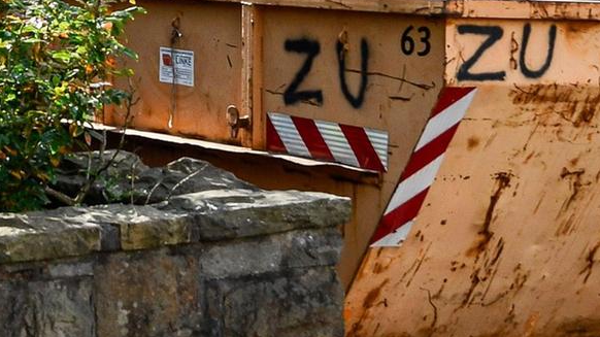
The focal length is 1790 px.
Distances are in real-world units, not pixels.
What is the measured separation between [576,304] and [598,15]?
158 cm

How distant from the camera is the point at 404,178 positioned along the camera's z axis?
23.6ft

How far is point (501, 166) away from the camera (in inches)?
288

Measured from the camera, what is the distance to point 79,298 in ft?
18.4

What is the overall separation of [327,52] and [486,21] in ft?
2.80

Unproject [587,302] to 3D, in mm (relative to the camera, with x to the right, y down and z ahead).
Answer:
(1317, 614, 8214)

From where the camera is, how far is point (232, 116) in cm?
805

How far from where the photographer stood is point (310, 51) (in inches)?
300

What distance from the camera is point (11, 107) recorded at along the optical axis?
19.4 ft

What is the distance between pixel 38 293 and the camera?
217 inches

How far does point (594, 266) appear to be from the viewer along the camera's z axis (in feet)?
26.4

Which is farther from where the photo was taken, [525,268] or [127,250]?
[525,268]

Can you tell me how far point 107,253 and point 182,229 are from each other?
0.89ft

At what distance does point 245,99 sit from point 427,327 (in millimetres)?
1288

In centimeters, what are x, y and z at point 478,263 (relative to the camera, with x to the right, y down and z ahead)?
(76, 40, 764)

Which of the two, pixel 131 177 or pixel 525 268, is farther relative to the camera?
pixel 525 268

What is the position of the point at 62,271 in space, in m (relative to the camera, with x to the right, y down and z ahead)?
(-0.74, 0.32, 5.57)

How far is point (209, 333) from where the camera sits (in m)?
5.87

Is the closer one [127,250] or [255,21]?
[127,250]

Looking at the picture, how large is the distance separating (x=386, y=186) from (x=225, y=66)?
1210 millimetres

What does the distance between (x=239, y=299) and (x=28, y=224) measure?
78 cm
